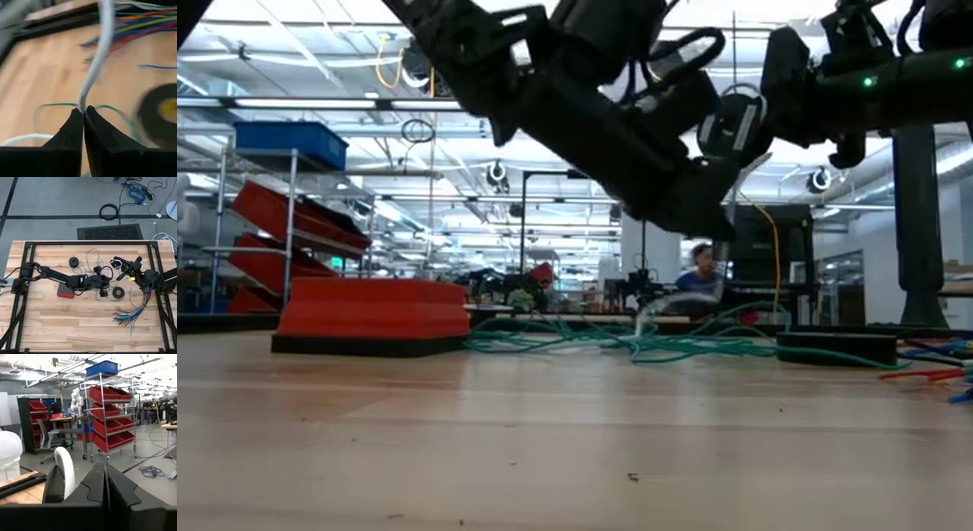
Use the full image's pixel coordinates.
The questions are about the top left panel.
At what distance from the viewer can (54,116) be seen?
0.25 m

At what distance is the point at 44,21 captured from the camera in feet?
1.48

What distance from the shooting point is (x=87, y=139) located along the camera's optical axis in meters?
0.09

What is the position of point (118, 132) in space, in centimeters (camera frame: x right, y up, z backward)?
(1.3, -2.0, -7.4)

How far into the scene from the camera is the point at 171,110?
0.18m

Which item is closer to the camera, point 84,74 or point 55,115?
point 55,115

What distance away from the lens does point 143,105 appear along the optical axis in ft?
0.64

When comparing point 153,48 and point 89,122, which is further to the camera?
point 153,48

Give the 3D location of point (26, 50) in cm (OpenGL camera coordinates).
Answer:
(-16.7, 10.3, -41.3)

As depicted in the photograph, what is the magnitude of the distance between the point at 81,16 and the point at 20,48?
0.19 m

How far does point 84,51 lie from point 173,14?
16.4 cm

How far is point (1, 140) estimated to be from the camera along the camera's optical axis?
247 mm

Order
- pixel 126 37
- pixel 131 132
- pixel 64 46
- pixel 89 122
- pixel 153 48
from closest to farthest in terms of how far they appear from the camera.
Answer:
pixel 89 122 → pixel 131 132 → pixel 153 48 → pixel 126 37 → pixel 64 46

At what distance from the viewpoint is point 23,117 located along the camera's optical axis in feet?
0.87

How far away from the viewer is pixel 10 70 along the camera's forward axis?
1.232ft

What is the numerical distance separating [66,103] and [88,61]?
3.78 inches

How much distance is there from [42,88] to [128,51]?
0.556 feet
